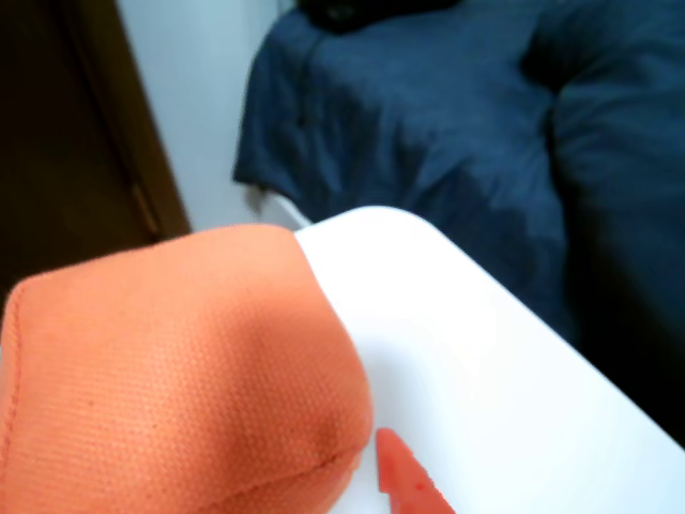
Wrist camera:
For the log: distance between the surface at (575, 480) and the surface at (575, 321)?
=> The surface at (575, 321) lies at a distance from the surface at (575, 480) of about 209 millimeters.
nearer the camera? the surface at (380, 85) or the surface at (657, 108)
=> Looking at the surface at (380, 85) and the surface at (657, 108), what sits nearer the lens is the surface at (657, 108).
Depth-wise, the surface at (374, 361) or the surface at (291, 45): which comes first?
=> Of the surface at (374, 361) and the surface at (291, 45), the lower depth value goes to the surface at (374, 361).
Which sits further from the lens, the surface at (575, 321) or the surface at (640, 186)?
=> Of the surface at (640, 186) and the surface at (575, 321), the one farther from the camera is the surface at (575, 321).
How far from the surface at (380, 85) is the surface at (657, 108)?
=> Measured in 3D, the distance from the surface at (657, 108) to the surface at (380, 85) is 260 millimeters.
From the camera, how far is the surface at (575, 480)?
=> Along the camera's viewing axis, the surface at (575, 480) is 122 millimeters out.
